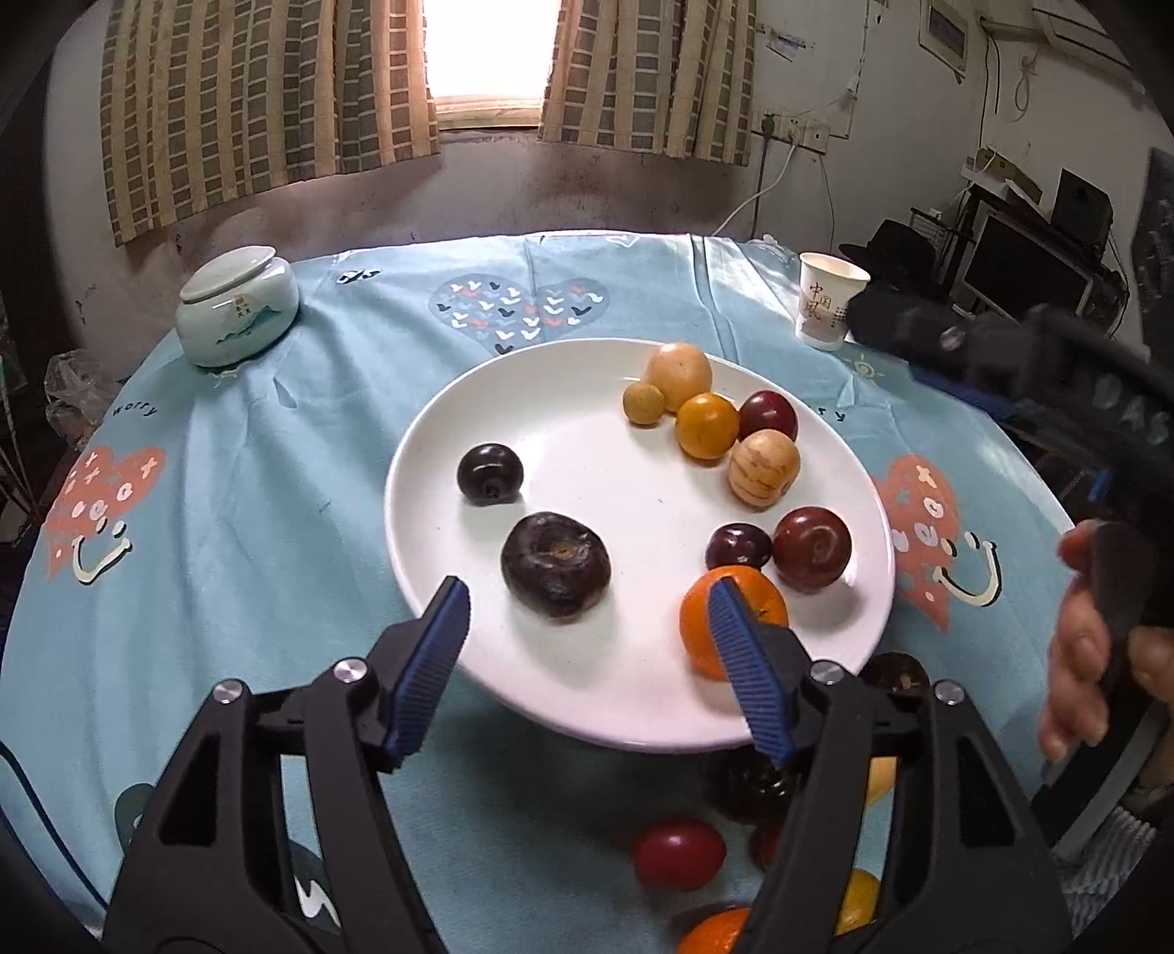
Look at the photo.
Query: To reach the white plate at (609, 677), which way would the paper cup need to slide across the image, right or left?
Result: left
Query: Image-space vertical direction needed to move the small orange fruit at (706, 419) onto the white plate at (609, 677): up or down?
Result: down
Query: Does the small orange fruit at (706, 419) have a width above 6 cm? True or false?
Result: false
